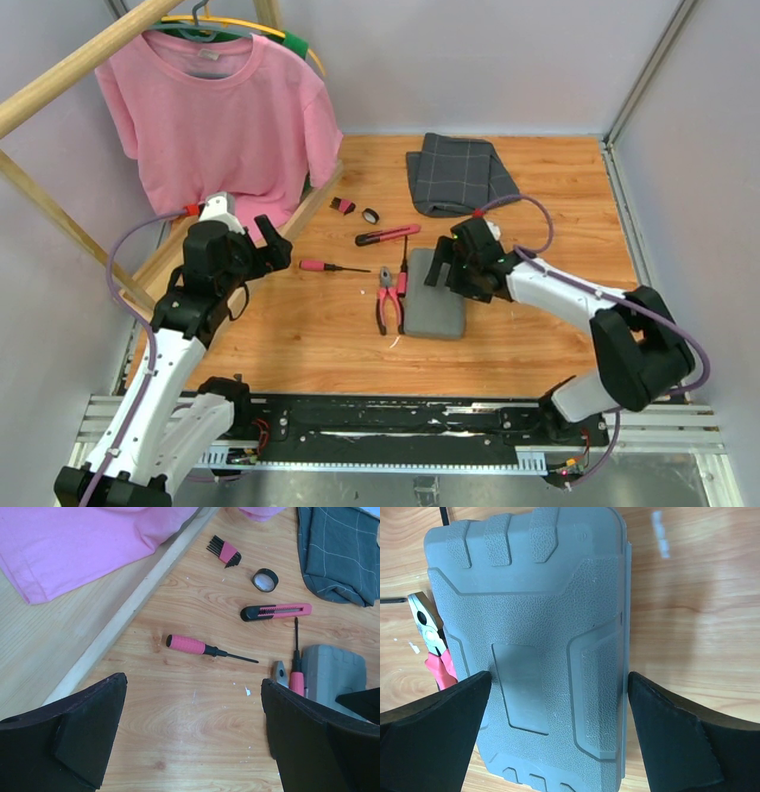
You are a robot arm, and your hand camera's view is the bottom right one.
Query: Who's closer to the camera, the surface at (642, 563) or the surface at (568, 623)?
Result: the surface at (568, 623)
Query: What's nearer the camera in this picture, the surface at (429, 595) or the surface at (547, 769)?
Result: the surface at (547, 769)
Query: Depth of the case at (534, 637) from the viewer?
Result: 12.4 cm
